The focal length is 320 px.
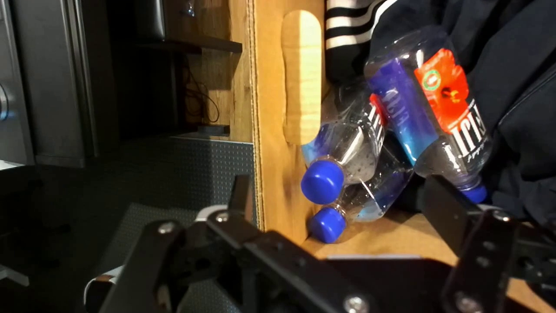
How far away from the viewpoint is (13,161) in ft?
3.19

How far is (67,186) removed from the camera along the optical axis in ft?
6.92

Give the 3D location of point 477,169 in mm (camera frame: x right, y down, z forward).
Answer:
(180, 11, 291)

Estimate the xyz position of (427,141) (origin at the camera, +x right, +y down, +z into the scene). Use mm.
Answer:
(134, -14, 290)

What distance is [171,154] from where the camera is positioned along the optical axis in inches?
67.34

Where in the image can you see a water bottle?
(322, 182)

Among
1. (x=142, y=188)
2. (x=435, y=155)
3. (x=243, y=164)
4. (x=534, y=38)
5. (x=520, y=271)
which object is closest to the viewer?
(x=520, y=271)

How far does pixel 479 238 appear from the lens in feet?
0.32

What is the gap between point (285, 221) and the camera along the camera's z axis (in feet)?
0.86

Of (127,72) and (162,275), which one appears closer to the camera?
(162,275)

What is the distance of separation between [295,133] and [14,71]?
1.00 metres

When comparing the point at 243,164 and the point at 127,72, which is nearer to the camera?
the point at 127,72

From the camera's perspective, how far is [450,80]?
10.21 inches

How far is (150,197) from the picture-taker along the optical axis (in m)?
1.83

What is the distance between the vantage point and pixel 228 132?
1563mm

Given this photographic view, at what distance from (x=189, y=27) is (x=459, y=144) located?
138.9cm

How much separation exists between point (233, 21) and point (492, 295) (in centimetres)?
152.4

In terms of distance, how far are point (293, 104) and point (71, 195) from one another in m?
2.34
